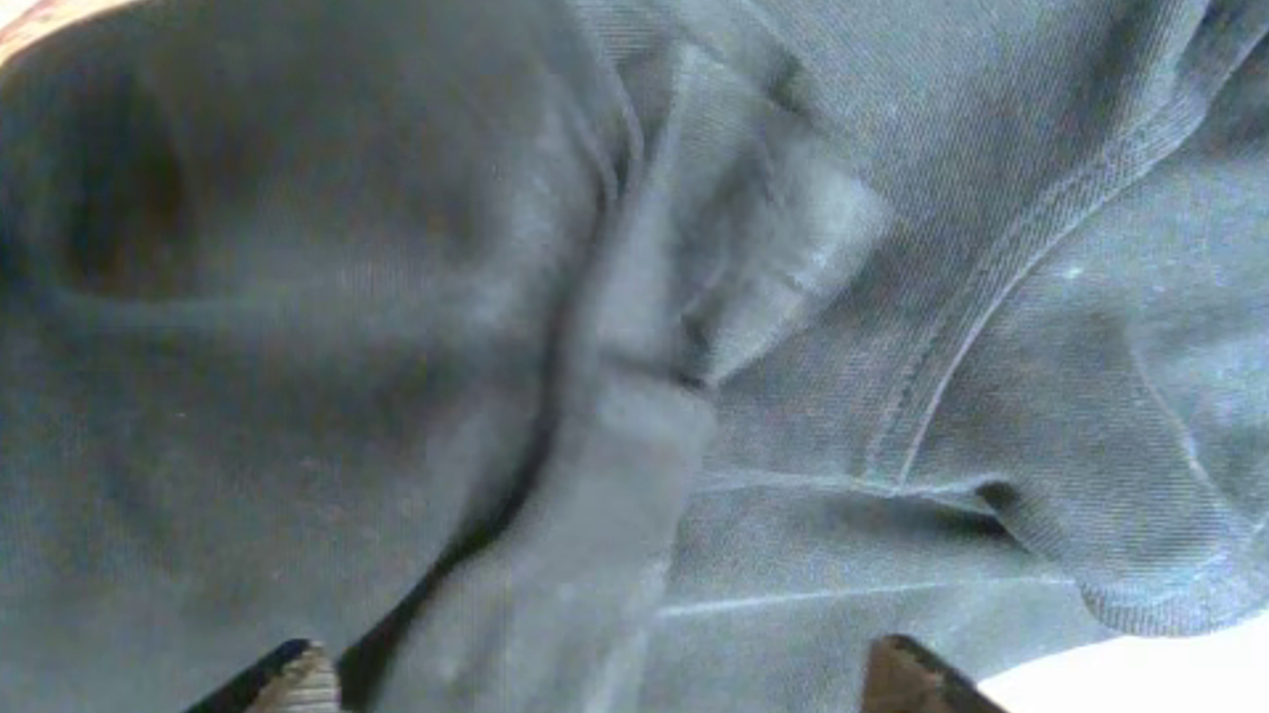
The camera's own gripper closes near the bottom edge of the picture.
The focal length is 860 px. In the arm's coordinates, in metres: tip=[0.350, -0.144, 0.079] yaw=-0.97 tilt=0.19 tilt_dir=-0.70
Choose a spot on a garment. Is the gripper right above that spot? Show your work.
Garment: at (552, 303)
Going straight down, the gripper lands at: (524, 412)
Error right in the image ≈ 0.006 m
Error up in the image ≈ 0.019 m
Image right, in the arm's axes = (cos(yaw), sin(yaw)) = (cos(-0.97), sin(-0.97)) = (0.565, -0.825)
Image up, in the arm's axes = (-sin(yaw), cos(yaw)) = (0.825, 0.565)
Move = error right · image right + error up · image up = 0.006 · (0.565, -0.825) + 0.019 · (0.825, 0.565) = (0.019, 0.006) m
New position = tip + move = (0.350, -0.144) + (0.019, 0.006) = (0.369, -0.138) m
Length of the move = √(0.019² + 0.006²) = 0.01992 m
Lined up (within 0.02 m)? 0.01992 < 0.02, so yes
